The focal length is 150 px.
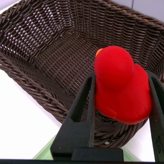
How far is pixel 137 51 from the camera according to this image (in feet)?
0.869

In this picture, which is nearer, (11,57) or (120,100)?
(120,100)

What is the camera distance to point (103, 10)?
262 mm

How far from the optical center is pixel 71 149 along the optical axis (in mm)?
64

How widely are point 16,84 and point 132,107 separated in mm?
298

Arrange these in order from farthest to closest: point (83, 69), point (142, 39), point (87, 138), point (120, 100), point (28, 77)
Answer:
point (83, 69), point (142, 39), point (28, 77), point (120, 100), point (87, 138)

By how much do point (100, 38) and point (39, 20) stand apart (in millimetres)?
132

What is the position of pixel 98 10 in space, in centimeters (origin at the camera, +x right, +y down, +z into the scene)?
(3.2, -13.2, 27.0)

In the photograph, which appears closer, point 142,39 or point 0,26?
point 142,39

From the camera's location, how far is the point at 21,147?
10.39 inches

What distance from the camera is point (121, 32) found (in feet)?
0.864

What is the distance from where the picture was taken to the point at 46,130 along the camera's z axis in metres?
0.270

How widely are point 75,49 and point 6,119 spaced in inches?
7.62

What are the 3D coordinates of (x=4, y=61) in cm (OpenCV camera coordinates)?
(-10.9, -3.0, 23.1)

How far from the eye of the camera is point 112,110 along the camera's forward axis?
9.1cm

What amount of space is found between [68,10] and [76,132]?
323 mm

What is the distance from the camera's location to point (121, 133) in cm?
14.6
